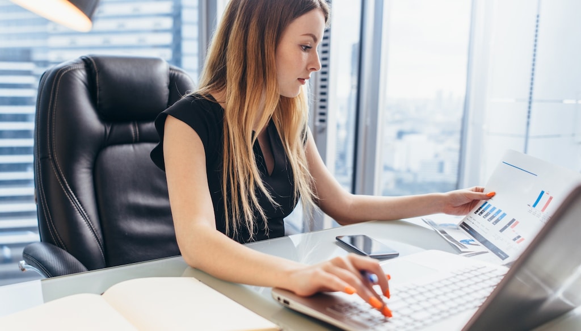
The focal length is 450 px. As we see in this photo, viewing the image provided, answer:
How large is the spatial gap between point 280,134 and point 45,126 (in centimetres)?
60

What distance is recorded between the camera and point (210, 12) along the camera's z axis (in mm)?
2408

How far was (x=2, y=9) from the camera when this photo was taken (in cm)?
203

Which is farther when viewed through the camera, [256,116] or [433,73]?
[433,73]

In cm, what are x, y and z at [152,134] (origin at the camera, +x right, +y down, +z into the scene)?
(-41, -9, 134)

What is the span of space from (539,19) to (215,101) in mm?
1318

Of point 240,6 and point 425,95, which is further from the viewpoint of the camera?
point 425,95

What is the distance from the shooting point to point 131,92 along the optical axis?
128 cm

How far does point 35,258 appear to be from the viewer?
3.27ft

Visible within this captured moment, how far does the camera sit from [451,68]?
2.21m

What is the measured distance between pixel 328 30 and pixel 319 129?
1.52 ft

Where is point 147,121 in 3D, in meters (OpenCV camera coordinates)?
(-0.43, -0.13, 1.35)

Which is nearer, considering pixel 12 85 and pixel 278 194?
pixel 278 194

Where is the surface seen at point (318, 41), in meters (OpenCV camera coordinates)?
(0.07, -0.30, 1.07)

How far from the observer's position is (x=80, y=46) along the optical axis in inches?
86.2

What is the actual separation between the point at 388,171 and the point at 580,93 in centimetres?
102

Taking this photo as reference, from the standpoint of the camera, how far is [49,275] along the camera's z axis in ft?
3.18

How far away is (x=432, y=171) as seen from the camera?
93.7 inches

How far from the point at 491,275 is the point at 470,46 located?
1698 mm

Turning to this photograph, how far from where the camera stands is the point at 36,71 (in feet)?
6.89

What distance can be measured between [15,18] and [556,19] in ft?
7.42
